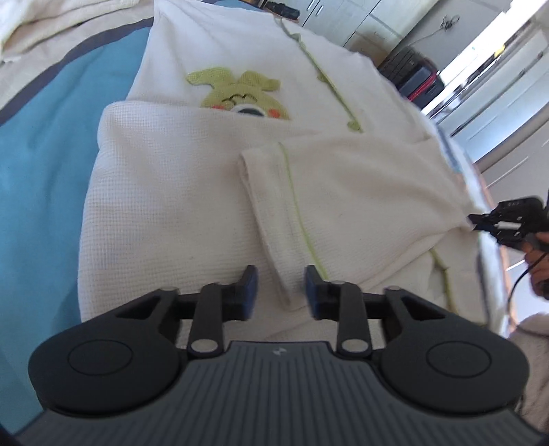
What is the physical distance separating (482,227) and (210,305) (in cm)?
40.8

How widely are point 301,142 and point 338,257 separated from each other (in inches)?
3.80

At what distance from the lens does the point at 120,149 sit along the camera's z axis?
0.14 meters

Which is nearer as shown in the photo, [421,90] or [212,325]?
[212,325]

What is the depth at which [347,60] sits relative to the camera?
18.45 inches

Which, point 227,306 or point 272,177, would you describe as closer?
point 227,306

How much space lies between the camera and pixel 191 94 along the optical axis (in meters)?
0.21

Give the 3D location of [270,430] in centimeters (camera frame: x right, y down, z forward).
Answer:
(-0.1, 4.1, 3.5)

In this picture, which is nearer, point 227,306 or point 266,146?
point 227,306

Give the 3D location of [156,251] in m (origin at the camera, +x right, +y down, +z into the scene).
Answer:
(-0.066, 0.021, 0.128)

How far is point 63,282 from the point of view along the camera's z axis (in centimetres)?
11.1

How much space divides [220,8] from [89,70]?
1.115 feet

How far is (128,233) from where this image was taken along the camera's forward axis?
12.5 centimetres

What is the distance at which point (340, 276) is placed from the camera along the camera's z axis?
0.16m

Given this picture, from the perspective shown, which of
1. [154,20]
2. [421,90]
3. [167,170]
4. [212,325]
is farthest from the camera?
[421,90]

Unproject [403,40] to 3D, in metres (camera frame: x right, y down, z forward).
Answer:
(0.937, -1.294, 1.429)

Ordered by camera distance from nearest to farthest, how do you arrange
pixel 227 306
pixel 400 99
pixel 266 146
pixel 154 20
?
1. pixel 227 306
2. pixel 266 146
3. pixel 154 20
4. pixel 400 99

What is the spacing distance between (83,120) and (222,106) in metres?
0.13

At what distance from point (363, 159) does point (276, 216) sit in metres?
0.12

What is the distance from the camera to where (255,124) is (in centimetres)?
20.4

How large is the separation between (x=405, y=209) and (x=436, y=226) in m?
0.05

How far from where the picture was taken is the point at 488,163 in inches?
58.80

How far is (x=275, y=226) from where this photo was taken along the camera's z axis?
159mm
